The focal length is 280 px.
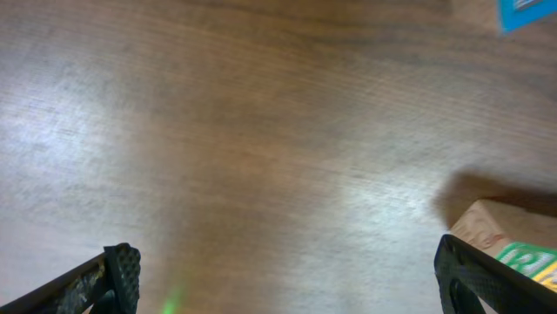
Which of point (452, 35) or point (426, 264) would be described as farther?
point (426, 264)

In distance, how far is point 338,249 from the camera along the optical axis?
188 mm

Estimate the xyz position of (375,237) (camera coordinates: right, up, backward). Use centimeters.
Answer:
(6.1, -5.1, -18.0)

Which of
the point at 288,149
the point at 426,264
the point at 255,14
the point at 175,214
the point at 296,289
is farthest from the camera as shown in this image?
the point at 296,289

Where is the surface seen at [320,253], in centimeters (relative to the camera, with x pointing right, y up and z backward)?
(2.7, -6.4, -19.0)

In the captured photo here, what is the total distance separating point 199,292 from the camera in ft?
0.73

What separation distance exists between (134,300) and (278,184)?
0.09 m

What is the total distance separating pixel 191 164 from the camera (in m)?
0.15

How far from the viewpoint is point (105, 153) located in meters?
0.15

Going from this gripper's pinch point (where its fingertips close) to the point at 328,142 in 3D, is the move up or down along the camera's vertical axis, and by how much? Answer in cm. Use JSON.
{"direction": "up", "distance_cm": 4.1}

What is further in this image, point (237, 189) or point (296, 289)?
point (296, 289)

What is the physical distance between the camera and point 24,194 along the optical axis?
16.7 centimetres

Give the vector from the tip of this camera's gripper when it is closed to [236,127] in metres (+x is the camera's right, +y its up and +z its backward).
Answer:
(-0.020, 0.048, -0.043)

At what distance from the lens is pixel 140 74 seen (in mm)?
124

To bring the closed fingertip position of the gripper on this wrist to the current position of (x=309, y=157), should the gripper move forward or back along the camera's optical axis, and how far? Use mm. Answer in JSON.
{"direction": "forward", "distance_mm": 51}

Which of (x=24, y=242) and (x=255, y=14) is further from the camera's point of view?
(x=24, y=242)

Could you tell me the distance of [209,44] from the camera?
0.382 feet

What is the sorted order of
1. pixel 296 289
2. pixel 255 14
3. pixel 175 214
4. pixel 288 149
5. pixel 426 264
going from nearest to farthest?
pixel 255 14 → pixel 288 149 → pixel 175 214 → pixel 426 264 → pixel 296 289

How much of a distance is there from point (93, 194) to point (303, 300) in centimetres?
16.8

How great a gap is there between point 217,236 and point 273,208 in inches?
1.81

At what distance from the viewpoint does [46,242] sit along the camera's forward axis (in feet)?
0.63

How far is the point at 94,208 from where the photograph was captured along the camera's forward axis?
173 mm

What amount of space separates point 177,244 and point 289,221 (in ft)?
0.26

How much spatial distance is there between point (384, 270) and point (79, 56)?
0.712 ft

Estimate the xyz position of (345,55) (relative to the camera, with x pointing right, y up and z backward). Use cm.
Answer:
(2.7, 4.2, -11.7)

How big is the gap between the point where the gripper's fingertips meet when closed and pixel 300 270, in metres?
0.12

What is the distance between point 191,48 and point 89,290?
3.63 inches
